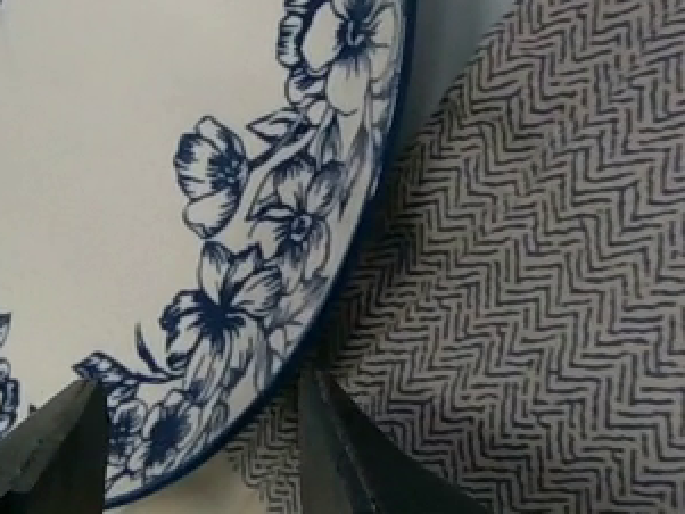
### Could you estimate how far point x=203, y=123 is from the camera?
Depth: 19.7 centimeters.

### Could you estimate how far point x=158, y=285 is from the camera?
Depth: 20.3 centimeters.

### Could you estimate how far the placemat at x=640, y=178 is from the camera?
Depth: 14.8 centimeters.

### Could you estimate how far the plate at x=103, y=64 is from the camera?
Depth: 21.8 centimeters.

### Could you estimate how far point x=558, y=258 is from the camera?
Depth: 15.4 centimeters.

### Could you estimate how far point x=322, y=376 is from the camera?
Depth: 14.0 centimeters.

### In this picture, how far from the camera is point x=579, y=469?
15.0 centimeters.

